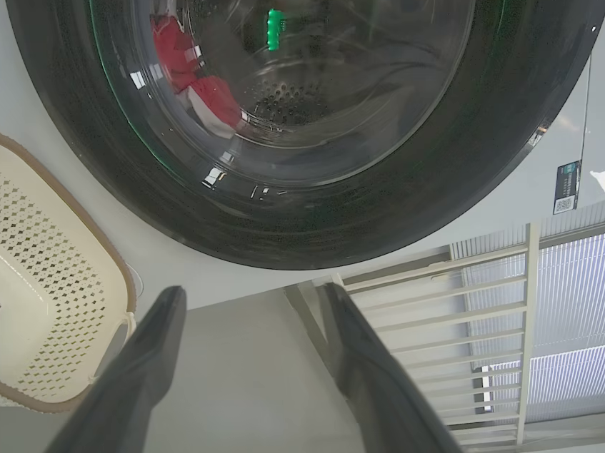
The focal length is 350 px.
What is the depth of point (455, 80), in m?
0.316
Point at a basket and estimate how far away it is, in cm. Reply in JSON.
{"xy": [9, 202], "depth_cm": 44.0}
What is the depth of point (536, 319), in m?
1.609
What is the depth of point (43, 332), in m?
0.493
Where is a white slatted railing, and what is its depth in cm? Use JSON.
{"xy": [438, 325], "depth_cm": 174.9}
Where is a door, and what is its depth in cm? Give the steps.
Position in the image: (438, 182)
Endpoints: (59, 129), (547, 129)
Apparent span = 547 - 59 = 488 px
Actual span: about 47.3 cm
Depth = focal length * actual span / apparent span = 350 * 47.3 / 488 = 33.9 cm
